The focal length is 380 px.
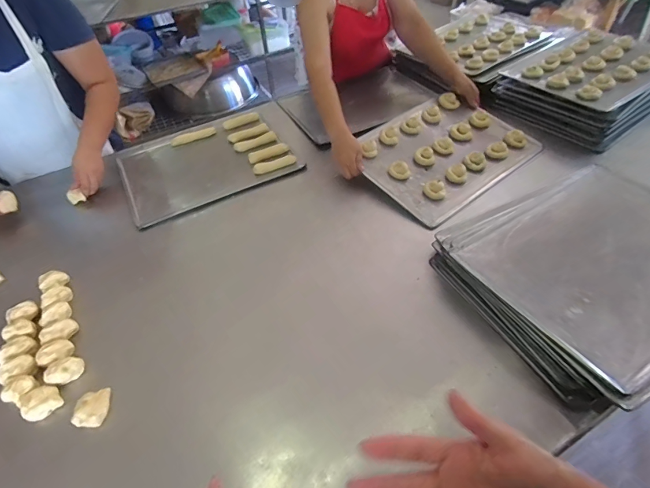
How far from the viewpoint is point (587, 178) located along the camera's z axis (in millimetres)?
837

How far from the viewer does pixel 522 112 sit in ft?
3.664

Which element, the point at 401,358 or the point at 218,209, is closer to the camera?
the point at 401,358

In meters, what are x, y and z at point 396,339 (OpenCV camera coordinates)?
(0.129, 0.172, 0.690)

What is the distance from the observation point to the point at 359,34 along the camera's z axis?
3.994ft

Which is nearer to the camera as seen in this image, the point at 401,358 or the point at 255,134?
the point at 401,358

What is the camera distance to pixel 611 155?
1.027 metres

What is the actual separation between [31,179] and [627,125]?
162.7 cm

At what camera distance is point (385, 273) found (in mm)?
773

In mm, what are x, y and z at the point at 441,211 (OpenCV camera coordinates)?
(277, -78, 908)

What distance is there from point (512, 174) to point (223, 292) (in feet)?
2.352

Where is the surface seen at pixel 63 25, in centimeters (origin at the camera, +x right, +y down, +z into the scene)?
(-67.1, -55.9, 95.6)

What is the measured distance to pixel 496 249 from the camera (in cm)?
72.0

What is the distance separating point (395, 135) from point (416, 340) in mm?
595

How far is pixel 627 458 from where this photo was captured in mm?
1305

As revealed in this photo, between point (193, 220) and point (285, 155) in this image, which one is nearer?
point (193, 220)

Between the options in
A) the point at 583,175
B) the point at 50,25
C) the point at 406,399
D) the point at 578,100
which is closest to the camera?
the point at 406,399

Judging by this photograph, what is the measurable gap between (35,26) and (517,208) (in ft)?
3.952

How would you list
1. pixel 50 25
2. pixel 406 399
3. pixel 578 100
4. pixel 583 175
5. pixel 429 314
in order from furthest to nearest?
pixel 578 100 → pixel 50 25 → pixel 583 175 → pixel 429 314 → pixel 406 399

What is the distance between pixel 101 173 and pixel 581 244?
44.07 inches

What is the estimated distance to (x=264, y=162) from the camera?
3.352 feet

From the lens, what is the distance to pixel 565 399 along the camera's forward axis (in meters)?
0.586

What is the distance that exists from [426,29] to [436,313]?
0.920 m
